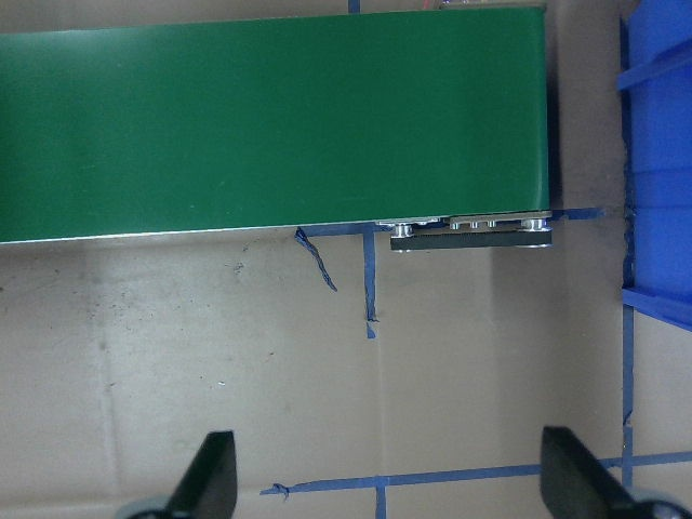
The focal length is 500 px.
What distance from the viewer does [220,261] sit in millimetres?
453

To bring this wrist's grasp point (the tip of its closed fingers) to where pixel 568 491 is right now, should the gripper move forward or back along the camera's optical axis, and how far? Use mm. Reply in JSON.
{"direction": "back", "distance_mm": 33}

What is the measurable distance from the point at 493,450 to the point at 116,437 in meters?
0.354

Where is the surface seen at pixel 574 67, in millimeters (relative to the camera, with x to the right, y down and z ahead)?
(201, -170, 445)

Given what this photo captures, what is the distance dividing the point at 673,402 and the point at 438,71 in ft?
1.262

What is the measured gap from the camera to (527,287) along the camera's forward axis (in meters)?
0.464

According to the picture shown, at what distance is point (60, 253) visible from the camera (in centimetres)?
44.7

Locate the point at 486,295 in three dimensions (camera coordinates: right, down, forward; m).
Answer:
(0.127, 0.033, 0.464)

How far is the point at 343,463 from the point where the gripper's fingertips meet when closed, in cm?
34.3

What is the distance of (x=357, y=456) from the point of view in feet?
1.559

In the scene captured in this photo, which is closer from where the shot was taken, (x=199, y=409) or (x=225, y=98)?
(x=225, y=98)

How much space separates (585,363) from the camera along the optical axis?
47.3cm

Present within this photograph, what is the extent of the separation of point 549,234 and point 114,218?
1.081 ft

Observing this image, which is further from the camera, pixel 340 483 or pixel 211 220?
pixel 340 483

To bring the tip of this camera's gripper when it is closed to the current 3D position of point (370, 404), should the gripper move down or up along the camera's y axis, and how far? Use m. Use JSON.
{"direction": "down", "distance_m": 0.078}

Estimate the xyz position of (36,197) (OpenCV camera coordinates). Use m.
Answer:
(-0.232, -0.046, 0.373)

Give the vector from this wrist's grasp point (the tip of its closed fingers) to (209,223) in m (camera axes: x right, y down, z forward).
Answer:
(-0.116, -0.085, 0.218)

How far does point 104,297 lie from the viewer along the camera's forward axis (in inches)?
17.82

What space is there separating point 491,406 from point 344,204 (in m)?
0.245

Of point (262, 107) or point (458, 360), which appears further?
point (458, 360)

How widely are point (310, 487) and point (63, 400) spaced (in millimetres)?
243

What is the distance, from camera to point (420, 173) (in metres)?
0.380

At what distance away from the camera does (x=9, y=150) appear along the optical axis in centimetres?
37.0

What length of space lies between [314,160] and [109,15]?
0.229 meters

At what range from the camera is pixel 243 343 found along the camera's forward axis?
0.461 metres
